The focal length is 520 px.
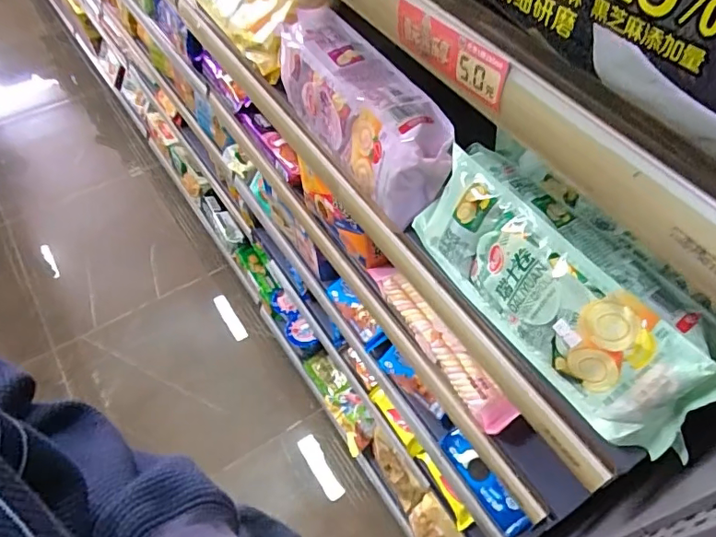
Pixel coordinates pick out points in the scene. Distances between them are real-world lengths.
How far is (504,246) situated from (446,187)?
3.12 inches

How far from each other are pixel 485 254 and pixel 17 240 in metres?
1.855

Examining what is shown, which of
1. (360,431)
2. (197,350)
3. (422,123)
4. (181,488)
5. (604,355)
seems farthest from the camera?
(197,350)

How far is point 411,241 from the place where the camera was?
0.517m

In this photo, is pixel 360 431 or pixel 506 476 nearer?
pixel 506 476

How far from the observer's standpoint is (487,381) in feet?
1.849

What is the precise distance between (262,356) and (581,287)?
49.39 inches

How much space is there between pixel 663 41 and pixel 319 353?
45.49 inches

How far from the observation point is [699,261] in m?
0.219

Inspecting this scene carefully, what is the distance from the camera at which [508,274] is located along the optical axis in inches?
16.21

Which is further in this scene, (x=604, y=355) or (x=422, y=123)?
(x=422, y=123)

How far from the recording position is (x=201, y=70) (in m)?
0.944

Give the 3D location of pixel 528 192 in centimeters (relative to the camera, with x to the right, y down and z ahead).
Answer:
(14.0, -6.2, 41.5)

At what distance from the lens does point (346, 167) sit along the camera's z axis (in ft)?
1.780

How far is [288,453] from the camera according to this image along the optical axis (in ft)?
4.359

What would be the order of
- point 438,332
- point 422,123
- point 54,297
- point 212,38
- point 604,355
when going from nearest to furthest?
point 604,355 < point 422,123 < point 438,332 < point 212,38 < point 54,297

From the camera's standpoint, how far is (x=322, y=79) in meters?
0.522

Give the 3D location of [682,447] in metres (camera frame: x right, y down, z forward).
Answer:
(0.245, 0.135, 0.373)

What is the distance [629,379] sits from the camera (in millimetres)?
351

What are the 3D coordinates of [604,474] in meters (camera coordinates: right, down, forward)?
(0.189, 0.158, 0.381)

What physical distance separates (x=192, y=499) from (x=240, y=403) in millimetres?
1214

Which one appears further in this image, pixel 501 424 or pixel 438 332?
pixel 438 332

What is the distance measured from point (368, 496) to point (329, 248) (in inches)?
33.56
